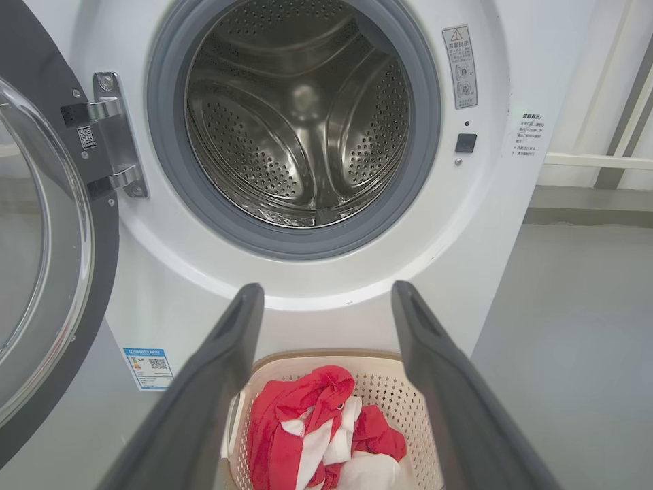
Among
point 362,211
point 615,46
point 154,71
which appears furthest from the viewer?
point 615,46

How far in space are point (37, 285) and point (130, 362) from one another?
338 millimetres

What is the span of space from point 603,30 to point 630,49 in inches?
5.31

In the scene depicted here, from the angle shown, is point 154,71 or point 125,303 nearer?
point 154,71

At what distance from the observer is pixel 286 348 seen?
54.5 centimetres

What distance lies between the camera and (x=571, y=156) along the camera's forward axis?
138.5 cm

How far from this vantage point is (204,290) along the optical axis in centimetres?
48.4

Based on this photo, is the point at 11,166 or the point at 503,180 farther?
the point at 503,180

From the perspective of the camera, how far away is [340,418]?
468 mm

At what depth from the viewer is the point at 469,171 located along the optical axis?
0.42 metres

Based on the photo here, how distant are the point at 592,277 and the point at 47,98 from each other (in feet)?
4.40

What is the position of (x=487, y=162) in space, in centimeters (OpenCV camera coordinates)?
(20.2, -10.3, 41.2)

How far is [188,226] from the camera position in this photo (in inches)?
17.95

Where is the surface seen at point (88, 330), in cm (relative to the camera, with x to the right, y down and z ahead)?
(-27.2, 9.8, 36.7)

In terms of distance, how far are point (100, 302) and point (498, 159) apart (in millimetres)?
504

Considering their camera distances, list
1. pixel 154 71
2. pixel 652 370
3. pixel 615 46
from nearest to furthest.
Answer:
pixel 154 71, pixel 652 370, pixel 615 46

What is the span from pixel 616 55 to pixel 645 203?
65.1 centimetres

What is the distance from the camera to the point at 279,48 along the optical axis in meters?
0.64

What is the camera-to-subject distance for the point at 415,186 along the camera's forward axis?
1.415 feet

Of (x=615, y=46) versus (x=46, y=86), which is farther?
(x=615, y=46)

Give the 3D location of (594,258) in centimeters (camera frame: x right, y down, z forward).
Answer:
(94.5, 4.6, 112.5)

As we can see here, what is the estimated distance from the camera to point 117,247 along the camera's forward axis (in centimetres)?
39.5

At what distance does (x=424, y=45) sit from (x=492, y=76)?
85 millimetres
